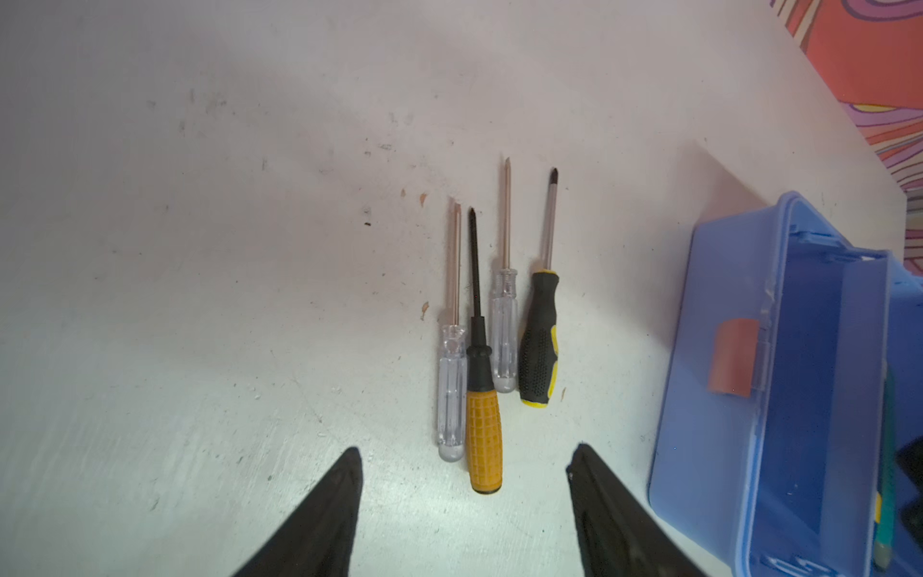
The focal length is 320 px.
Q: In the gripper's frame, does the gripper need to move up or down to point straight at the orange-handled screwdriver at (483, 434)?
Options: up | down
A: down
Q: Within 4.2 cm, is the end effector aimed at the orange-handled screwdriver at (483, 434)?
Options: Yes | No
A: No
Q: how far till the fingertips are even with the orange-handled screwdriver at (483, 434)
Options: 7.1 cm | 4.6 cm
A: 7.1 cm
